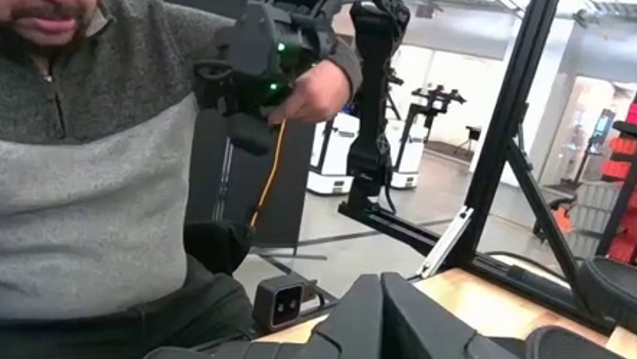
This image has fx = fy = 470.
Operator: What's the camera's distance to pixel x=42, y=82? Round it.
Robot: 60 cm
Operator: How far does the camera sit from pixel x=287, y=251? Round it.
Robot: 273 cm
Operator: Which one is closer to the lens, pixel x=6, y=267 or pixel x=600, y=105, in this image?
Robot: Pixel x=6, y=267
